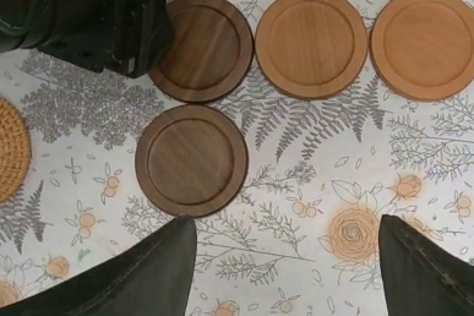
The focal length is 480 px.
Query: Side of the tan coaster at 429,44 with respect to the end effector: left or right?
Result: right
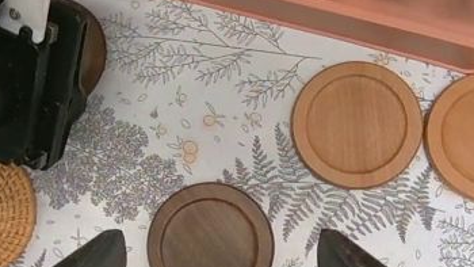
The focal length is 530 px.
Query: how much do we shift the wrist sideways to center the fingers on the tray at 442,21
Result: 14.8 centimetres to the right
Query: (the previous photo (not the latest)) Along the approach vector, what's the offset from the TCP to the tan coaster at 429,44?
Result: about 23.6 centimetres
